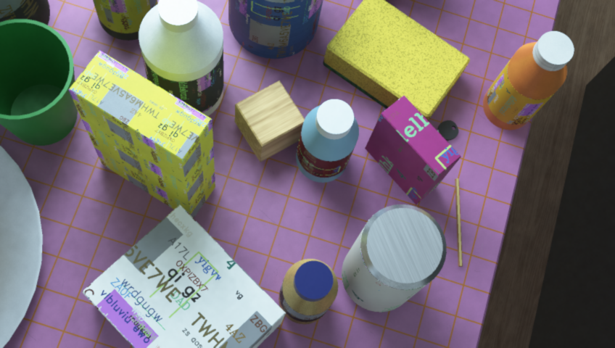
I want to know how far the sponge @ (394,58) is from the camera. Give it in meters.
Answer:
About 0.783 m
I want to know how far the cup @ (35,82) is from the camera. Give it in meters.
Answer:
About 0.778 m
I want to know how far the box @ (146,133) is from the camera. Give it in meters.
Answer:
About 0.602 m
